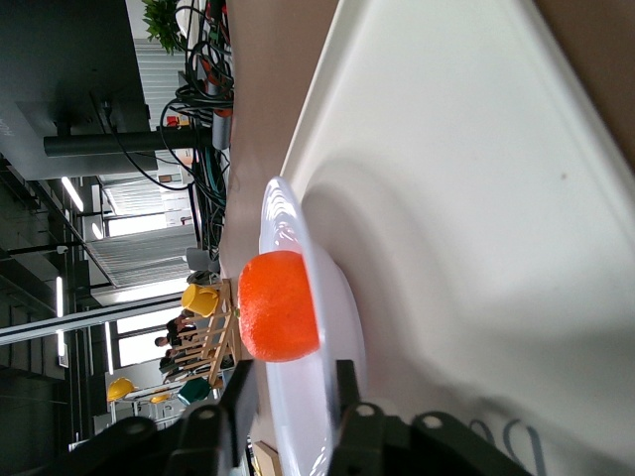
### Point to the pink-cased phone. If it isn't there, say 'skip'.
skip

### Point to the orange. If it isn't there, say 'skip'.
[279, 305]

